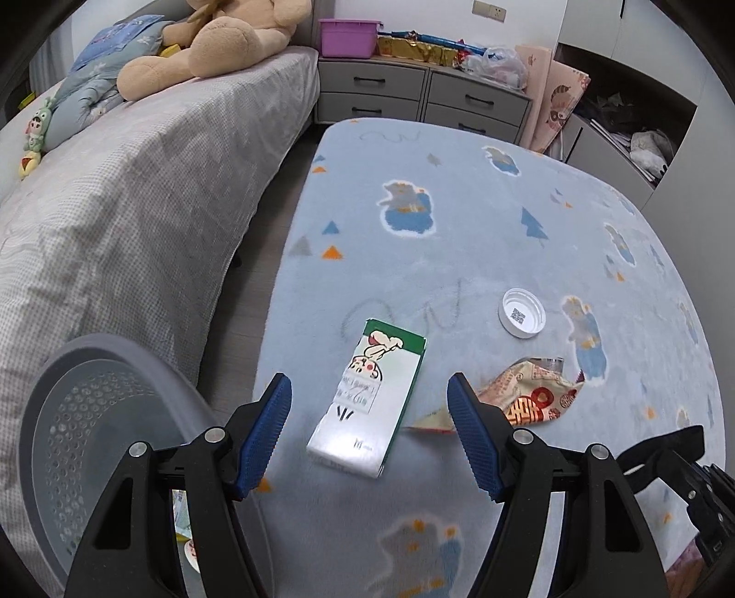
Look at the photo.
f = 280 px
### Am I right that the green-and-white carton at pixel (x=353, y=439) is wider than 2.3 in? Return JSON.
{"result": false}

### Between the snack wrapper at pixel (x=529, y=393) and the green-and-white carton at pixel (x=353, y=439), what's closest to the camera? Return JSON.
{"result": "green-and-white carton"}

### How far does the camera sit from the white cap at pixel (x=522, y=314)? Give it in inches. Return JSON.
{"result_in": 7.9}

